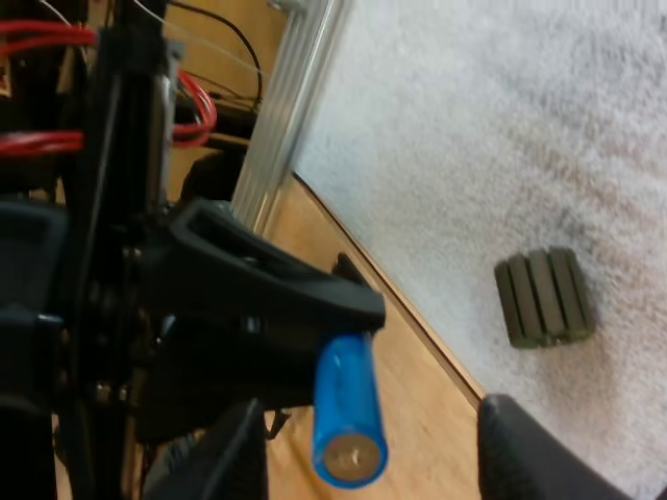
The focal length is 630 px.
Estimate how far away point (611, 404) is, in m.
0.300
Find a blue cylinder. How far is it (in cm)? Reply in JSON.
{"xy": [350, 453], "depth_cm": 14.9}
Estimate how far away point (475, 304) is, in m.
0.380
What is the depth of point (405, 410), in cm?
42.9
